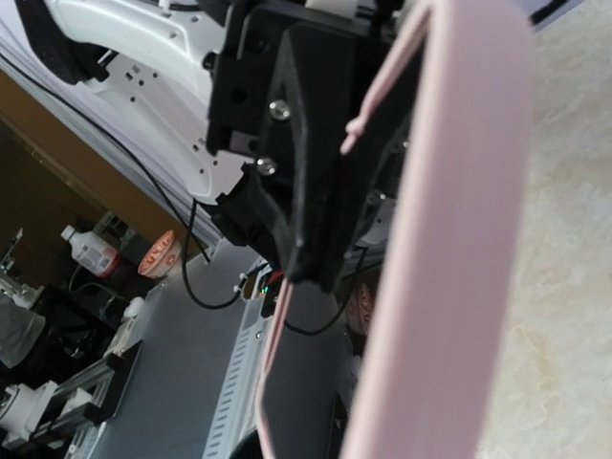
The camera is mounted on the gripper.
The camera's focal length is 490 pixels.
Could you estimate how far pixel 522,335 is from the camera? 0.318 meters
How far apart, point to point, are pixel 177,243 and pixel 587,410? 0.849 meters
Give me the direct distance from pixel 137,384 to pixel 522,335. 0.629 meters
camera to pixel 198,80 distance pls 0.303 meters
